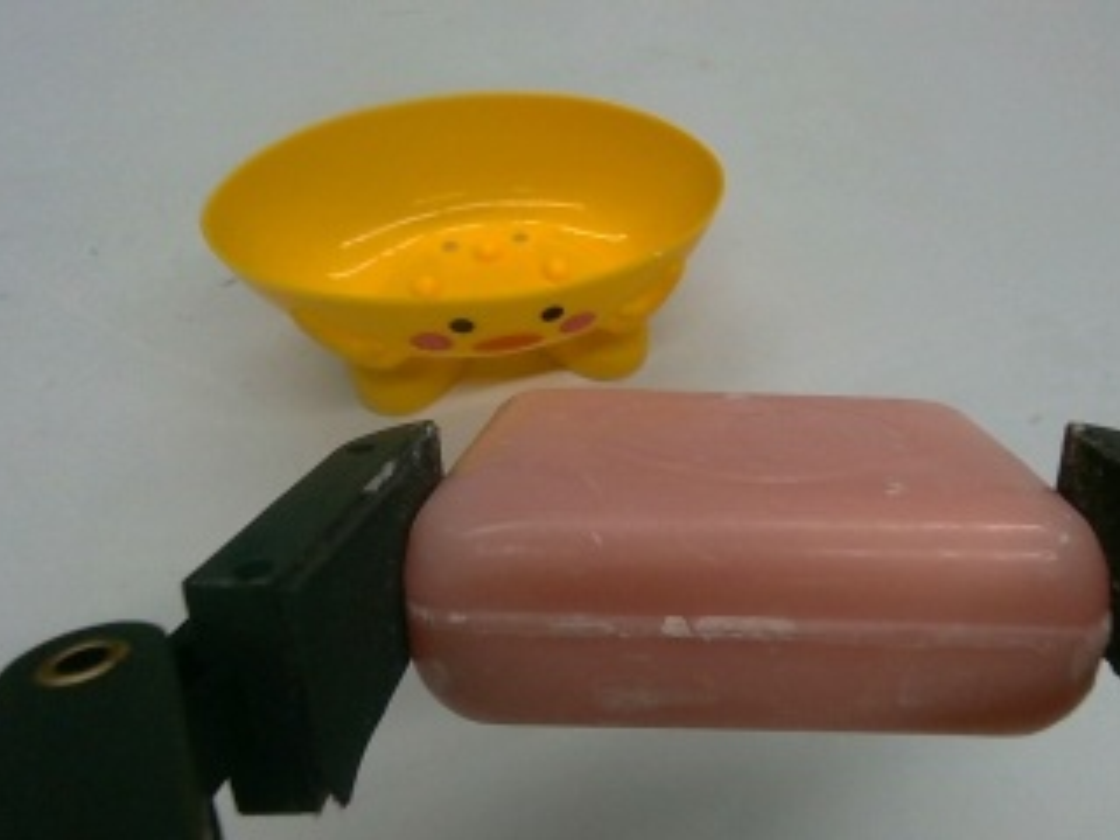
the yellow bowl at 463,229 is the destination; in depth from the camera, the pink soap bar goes farther
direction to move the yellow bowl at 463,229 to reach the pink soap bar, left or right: right
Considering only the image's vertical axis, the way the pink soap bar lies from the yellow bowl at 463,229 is down.
